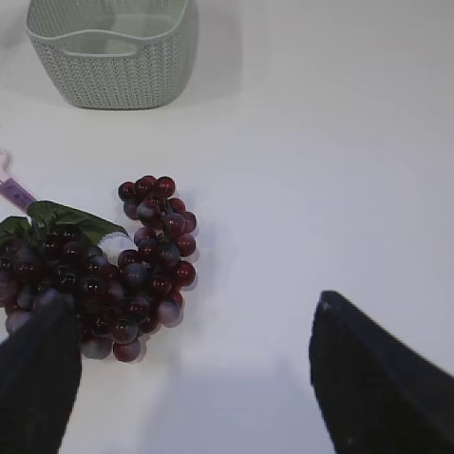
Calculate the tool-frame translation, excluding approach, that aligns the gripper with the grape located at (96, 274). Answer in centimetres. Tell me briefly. You'd move 6.1 cm left and 9.6 cm down.
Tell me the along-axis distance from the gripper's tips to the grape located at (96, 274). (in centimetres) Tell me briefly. Estimated 16.7 cm.
